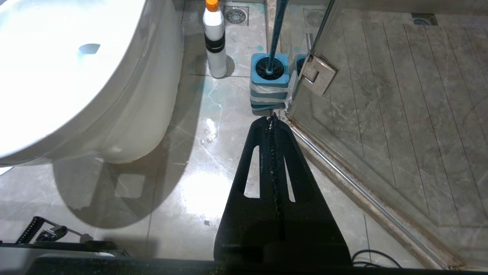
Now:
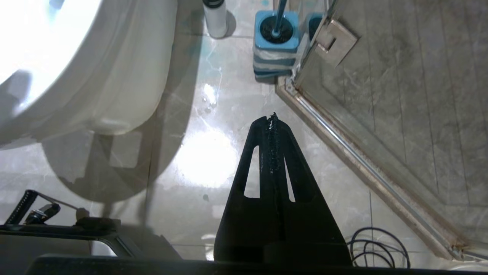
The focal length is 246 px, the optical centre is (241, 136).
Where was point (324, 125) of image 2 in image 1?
[317, 152]
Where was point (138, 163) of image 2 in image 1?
[144, 190]
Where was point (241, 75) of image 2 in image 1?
[239, 109]
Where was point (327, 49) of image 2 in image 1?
[312, 81]
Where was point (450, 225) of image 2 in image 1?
[443, 245]
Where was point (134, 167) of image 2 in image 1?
[139, 193]
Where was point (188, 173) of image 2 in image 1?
[190, 200]
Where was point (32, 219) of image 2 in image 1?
[42, 238]
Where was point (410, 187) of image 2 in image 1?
[400, 208]
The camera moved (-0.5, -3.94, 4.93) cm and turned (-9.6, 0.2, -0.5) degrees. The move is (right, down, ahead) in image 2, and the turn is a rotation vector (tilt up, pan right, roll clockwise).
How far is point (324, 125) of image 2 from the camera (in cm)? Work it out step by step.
Same point in image 1: (317, 152)
Lens distortion: small
Without the rotation = (317, 152) rotated by (9.6, -0.2, 0.5) degrees = (316, 111)
Disparity in y = 111 − 125 = -14 px
Pixels from centre = 111 − 136 = -25 px
Depth = (focal length × move down − pixels from centre × move ahead) ÷ disparity = (246 × (-3.94) − (-25) × 4.93) ÷ (-14) = (-969.24 − (-123.25)) ÷ (-14) = -845.99 ÷ (-14) = 60.4 cm
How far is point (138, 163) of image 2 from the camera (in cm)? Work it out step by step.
Same point in image 1: (144, 190)
Lens distortion: small
Without the rotation = (144, 190) rotated by (9.6, -0.2, 0.5) degrees = (145, 147)
Disparity in y = 147 − 163 = -16 px
Pixels from centre = 147 − 136 = 11 px
Depth = (focal length × move down − pixels from centre × move ahead) ÷ disparity = (246 × (-3.94) − 11 × 4.93) ÷ (-16) = (-969.24 − 54.23) ÷ (-16) = -1023.47 ÷ (-16) = 64.0 cm
